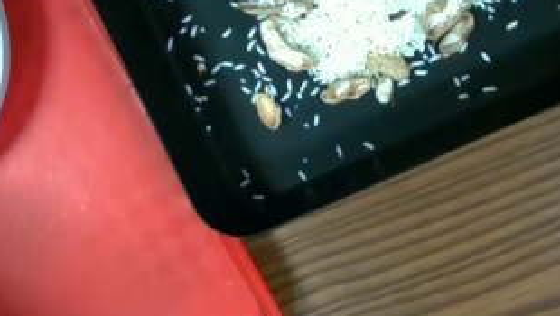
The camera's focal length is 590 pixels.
the spot at pixel (327, 188) depth (centimeters): 31
the spot at pixel (392, 224) camera distance (centimeters): 32
distance camera to the spot at pixel (528, 159) (centimeters): 30
